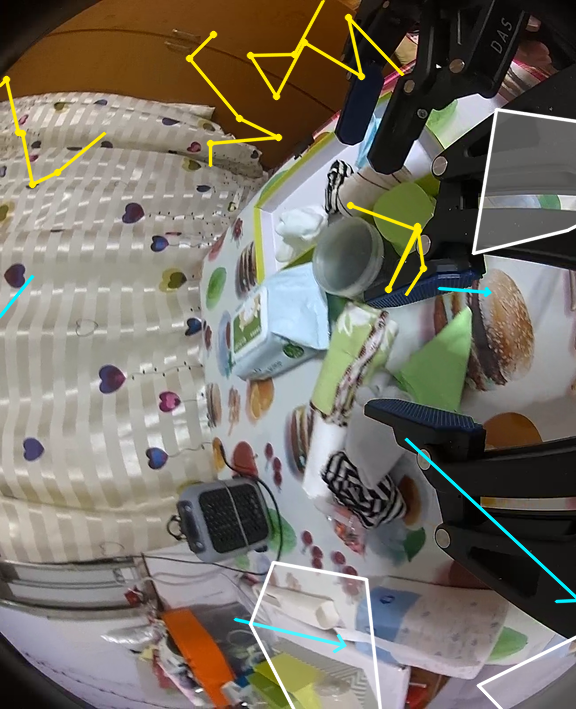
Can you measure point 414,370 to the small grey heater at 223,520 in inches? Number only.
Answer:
12.4
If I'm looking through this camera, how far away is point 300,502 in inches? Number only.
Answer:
12.8
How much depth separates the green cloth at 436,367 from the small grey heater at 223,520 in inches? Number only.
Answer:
4.9
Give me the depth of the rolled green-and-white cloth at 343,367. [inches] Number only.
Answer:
9.5
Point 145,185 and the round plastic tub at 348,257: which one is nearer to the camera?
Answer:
round plastic tub at 348,257
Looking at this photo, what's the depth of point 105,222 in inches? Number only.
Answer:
20.6
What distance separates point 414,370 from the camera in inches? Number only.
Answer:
8.1
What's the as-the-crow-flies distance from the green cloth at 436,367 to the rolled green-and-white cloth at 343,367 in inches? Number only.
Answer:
3.2
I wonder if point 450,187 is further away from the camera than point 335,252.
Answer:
No.
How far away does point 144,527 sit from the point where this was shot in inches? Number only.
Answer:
15.2
